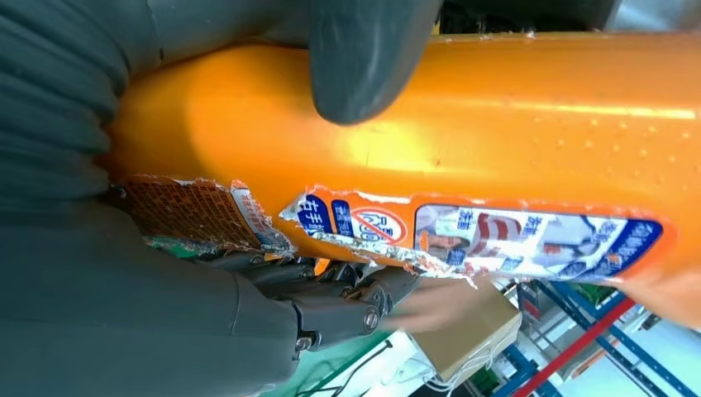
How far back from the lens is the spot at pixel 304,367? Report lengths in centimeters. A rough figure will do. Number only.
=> 62
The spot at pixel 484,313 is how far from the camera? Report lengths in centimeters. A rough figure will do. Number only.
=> 70
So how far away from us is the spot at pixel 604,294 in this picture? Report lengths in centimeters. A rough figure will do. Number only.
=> 195
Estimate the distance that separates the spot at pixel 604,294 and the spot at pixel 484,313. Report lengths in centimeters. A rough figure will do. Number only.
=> 172
